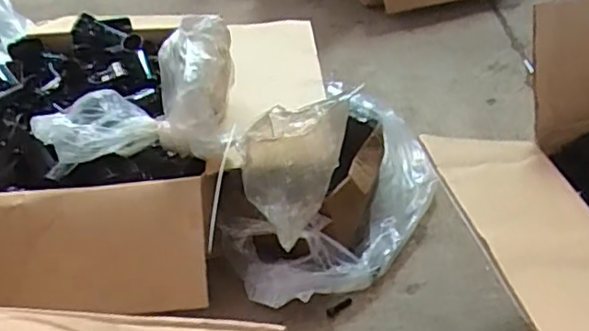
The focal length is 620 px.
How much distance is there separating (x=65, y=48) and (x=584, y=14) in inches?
27.49

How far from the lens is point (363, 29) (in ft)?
3.470

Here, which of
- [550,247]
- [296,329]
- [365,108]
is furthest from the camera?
[365,108]

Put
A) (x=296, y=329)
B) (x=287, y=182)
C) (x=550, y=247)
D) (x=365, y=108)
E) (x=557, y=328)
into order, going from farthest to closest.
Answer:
(x=365, y=108)
(x=296, y=329)
(x=287, y=182)
(x=550, y=247)
(x=557, y=328)

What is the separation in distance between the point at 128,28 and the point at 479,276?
59.0 cm

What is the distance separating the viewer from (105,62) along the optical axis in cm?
81.0

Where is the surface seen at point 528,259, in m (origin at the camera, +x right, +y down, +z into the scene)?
(0.186, 0.075, 0.490)

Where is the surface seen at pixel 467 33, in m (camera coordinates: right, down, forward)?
(0.286, -0.218, 1.018)

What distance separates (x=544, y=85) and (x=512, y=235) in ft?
0.595

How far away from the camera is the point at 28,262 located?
2.116 feet

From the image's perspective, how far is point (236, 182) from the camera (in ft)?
2.179

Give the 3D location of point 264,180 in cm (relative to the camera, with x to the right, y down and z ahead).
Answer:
(-2.9, 1.5, 59.8)

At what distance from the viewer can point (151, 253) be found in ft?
2.067

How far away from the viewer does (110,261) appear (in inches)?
25.12

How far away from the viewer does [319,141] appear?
0.561 metres

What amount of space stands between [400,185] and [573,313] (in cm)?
30.9

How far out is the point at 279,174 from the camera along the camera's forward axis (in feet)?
1.904

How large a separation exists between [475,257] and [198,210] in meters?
0.306

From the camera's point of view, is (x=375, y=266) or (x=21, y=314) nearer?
(x=21, y=314)

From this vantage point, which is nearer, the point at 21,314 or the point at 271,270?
the point at 21,314

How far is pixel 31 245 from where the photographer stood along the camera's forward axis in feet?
2.105

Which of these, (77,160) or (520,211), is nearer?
(520,211)

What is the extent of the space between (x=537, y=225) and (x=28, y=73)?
0.684m
